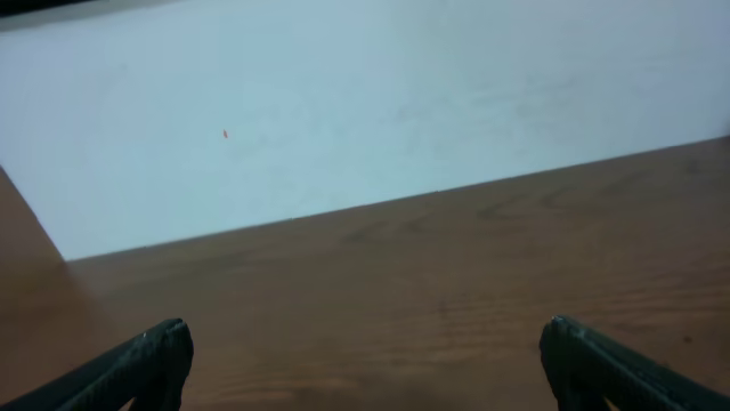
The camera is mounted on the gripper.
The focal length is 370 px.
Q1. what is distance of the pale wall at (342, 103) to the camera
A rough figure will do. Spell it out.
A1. five hundred sixty-five millimetres

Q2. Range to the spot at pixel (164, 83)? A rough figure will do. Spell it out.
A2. five hundred thirty-six millimetres

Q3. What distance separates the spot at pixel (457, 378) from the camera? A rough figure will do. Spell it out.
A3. three hundred twenty-three millimetres

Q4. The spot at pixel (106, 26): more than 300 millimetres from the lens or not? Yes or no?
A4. yes

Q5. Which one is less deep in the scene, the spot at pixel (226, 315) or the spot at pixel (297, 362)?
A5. the spot at pixel (297, 362)

